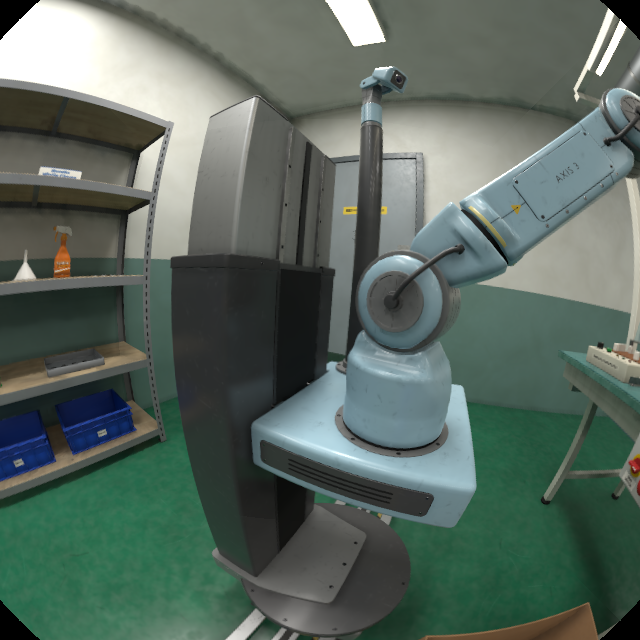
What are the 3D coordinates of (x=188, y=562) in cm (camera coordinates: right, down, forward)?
(-44.0, 81.1, 49.7)

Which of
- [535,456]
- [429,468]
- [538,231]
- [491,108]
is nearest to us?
[538,231]

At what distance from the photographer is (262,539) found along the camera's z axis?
372 millimetres

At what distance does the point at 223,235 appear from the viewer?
0.27 metres

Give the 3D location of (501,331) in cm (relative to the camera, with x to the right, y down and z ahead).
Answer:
(147.3, 9.3, 171.9)

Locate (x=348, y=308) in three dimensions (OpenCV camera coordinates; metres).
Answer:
(0.252, -0.102, 2.260)

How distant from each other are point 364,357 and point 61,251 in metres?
1.25

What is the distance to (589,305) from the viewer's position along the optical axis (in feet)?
4.26

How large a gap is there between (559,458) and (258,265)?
1.97 m

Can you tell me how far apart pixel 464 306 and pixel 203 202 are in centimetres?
204.3

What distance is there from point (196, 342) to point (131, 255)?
142.2 centimetres

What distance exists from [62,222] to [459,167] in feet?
9.17

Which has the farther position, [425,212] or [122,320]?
[425,212]

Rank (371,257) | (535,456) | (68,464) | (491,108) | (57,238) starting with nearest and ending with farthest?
(371,257) → (68,464) → (57,238) → (535,456) → (491,108)

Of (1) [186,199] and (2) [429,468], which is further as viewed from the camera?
(1) [186,199]

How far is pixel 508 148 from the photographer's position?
144.0 cm

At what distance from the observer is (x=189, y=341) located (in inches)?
11.65

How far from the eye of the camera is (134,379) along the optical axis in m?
1.33

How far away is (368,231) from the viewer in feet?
1.58

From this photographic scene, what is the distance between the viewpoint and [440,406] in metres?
0.27

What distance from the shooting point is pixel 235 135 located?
250 mm

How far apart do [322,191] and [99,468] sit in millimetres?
1477

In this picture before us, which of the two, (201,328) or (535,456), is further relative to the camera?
(535,456)
